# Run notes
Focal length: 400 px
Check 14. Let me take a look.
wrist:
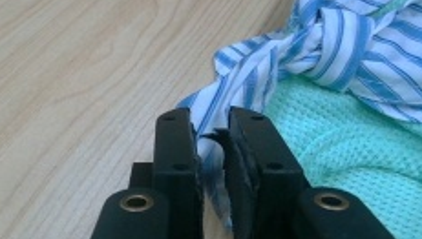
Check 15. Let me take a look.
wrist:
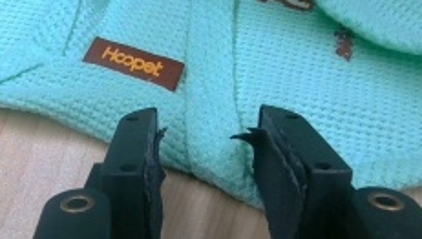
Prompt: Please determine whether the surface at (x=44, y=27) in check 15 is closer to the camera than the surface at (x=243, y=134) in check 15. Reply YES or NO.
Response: NO.

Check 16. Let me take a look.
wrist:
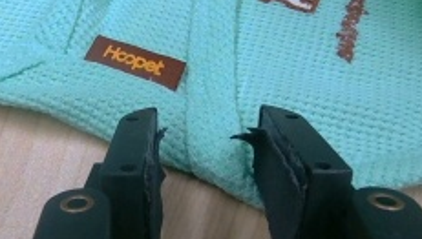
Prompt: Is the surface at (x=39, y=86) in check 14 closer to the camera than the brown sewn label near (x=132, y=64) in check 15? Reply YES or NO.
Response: NO.

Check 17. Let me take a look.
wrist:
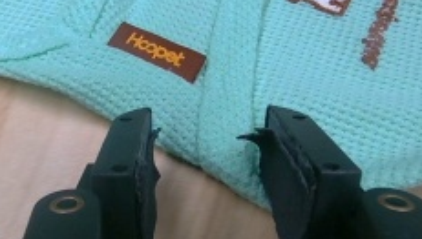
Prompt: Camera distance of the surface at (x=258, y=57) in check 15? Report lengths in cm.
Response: 12.6 centimetres.

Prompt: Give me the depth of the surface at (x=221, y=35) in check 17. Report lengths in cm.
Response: 12.5 centimetres.

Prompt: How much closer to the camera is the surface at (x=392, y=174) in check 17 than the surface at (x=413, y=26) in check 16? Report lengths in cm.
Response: 3.5 centimetres.

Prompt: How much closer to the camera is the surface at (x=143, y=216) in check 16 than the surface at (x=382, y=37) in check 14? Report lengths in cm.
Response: 7.2 centimetres.

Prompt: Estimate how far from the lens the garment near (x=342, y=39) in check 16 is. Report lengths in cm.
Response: 13.3 centimetres.

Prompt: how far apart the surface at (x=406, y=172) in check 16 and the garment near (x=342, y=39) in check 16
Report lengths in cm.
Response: 5.0 centimetres.

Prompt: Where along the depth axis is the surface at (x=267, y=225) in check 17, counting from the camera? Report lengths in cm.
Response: 10.6 centimetres.

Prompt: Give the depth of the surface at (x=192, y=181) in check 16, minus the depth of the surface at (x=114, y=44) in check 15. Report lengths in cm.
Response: -2.4 centimetres.

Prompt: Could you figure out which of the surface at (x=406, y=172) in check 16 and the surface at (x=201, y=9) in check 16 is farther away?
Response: The surface at (x=201, y=9) in check 16.

